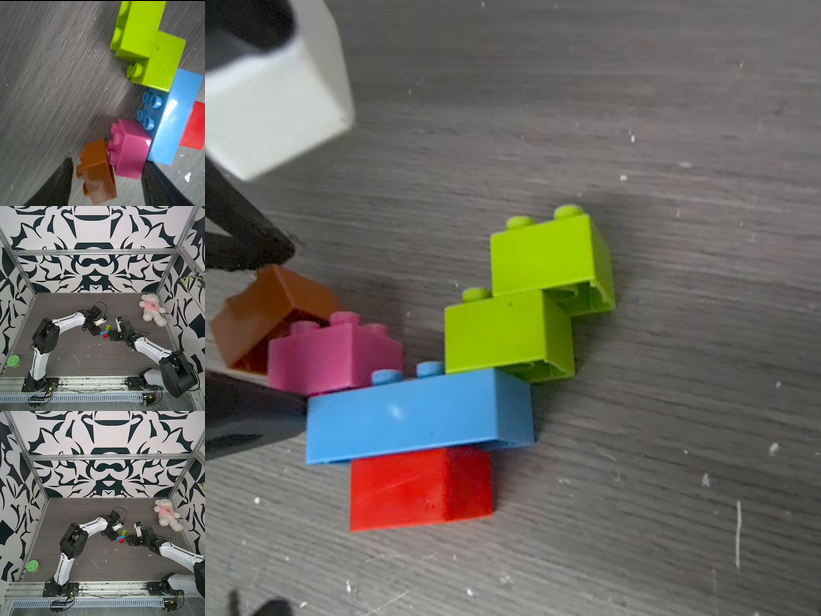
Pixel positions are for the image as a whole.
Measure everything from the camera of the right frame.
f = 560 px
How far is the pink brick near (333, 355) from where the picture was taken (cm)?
Around 17.8 cm.
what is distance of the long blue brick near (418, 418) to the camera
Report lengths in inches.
Around 6.4 in.
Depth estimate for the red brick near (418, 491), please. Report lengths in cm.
Maybe 16.2 cm.
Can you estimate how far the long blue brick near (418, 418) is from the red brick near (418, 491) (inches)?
Estimated: 0.8 in.
